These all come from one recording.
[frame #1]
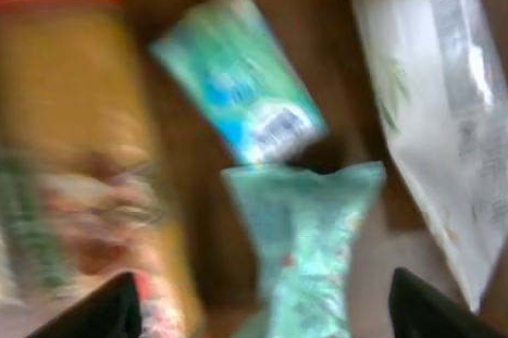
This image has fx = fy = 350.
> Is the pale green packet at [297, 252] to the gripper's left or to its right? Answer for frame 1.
Right
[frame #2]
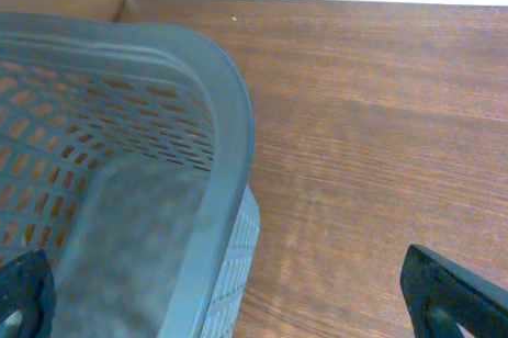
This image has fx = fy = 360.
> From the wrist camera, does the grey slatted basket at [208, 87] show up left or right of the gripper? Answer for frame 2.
Left
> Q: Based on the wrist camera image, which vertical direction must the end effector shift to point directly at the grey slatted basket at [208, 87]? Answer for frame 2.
Up
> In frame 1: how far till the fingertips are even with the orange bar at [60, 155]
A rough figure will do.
73 millimeters
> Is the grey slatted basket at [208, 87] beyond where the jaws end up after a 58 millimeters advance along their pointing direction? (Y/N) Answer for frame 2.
Y
